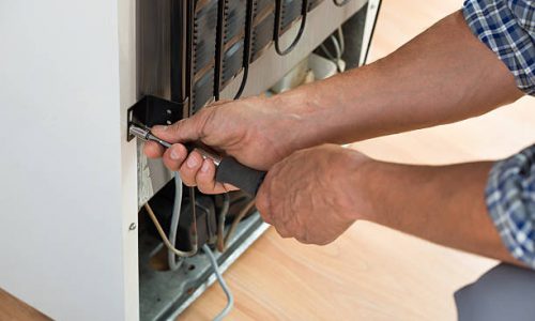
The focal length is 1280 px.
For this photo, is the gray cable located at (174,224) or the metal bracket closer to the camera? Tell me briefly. The metal bracket is closest.
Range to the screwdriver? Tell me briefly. Roughly 1.48 m from the viewpoint.
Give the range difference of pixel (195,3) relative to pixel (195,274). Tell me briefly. About -0.55 m.
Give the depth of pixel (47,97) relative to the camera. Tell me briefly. 1.50 m, roughly.
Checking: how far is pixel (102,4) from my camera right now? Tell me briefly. 1.34 m from the camera.
